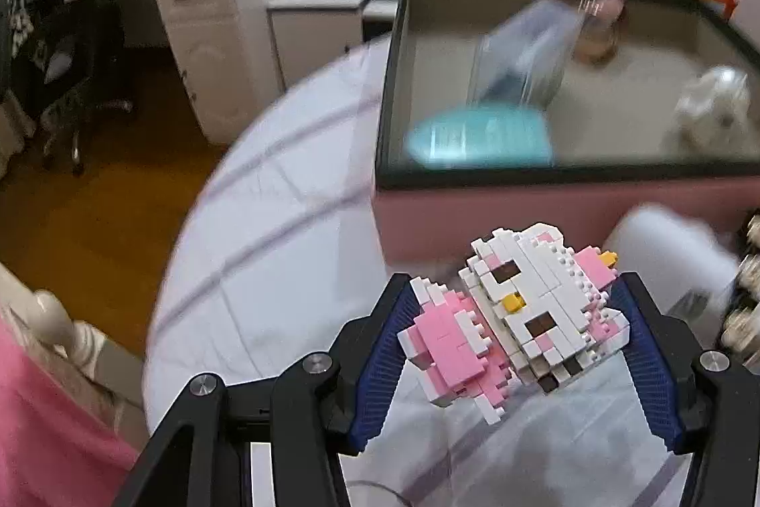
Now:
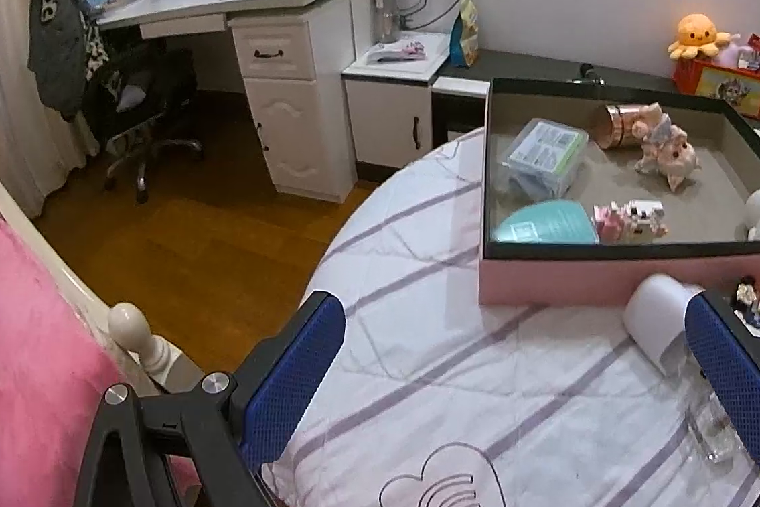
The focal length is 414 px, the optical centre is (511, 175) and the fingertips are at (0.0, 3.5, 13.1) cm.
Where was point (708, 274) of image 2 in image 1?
[709, 205]
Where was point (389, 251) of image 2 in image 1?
[267, 192]
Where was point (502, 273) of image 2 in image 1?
[409, 211]
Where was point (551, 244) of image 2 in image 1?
[474, 168]
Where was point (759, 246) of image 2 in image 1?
out of view
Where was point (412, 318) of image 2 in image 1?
[291, 287]
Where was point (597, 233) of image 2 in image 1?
[547, 149]
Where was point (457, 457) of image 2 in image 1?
[362, 503]
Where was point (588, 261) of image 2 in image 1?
[535, 188]
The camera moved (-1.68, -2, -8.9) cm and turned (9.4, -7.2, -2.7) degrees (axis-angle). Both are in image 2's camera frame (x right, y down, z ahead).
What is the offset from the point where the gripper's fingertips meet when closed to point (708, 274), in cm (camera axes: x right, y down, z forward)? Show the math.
Match in image 1: (709, 205)
Lens distortion: too large to triangulate
Estimated depth ≈ 26.2 cm
Right of the camera ≈ 13.9 cm
Down from the camera ≈ 7.0 cm
From the fingertips = (right, down, depth) - fingertips = (13.9, 7.0, 26.2) - (0.0, 3.5, 13.1) = (13.9, 3.5, 13.1) cm
Would closing now pinch that exact spot? no
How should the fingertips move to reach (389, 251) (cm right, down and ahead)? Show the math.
Match in image 1: (267, 192)
Lens distortion: too large to triangulate
Estimated depth ≈ 29.6 cm
Right of the camera ≈ -9.1 cm
Down from the camera ≈ 5.7 cm
From the fingertips = (right, down, depth) - fingertips = (-9.1, 5.7, 29.6) - (0.0, 3.5, 13.1) = (-9.1, 2.2, 16.5) cm
Would closing now pinch that exact spot? no
